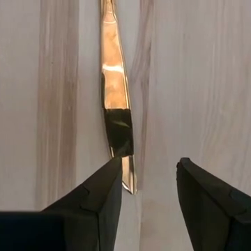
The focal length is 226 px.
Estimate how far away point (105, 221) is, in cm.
6.2
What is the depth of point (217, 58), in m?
0.163
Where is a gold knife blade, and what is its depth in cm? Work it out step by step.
Location: (116, 90)
Endpoints: (101, 98), (128, 95)
Apparent size = sqrt((128 - 101)^2 + (98 - 95)^2) = 27 px
True size ≈ 1.8 cm
Depth = focal length * true size / apparent size = 226 * 1.8 / 27 = 15.1 cm
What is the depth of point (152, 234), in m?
0.168
